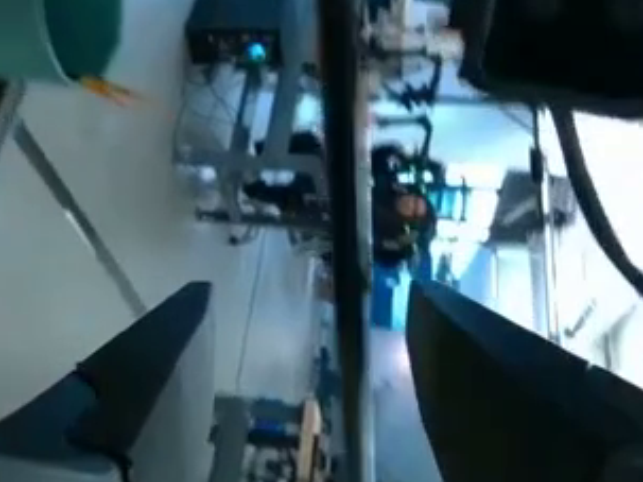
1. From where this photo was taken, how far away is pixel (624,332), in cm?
About 493.9 centimeters.
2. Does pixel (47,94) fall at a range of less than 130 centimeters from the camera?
No.
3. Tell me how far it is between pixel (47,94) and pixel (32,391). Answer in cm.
About 96.0 centimeters.
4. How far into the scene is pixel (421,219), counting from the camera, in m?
About 3.993 meters.
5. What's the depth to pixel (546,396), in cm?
About 7.1 centimeters.
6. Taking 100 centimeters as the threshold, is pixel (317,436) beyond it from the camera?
Yes.
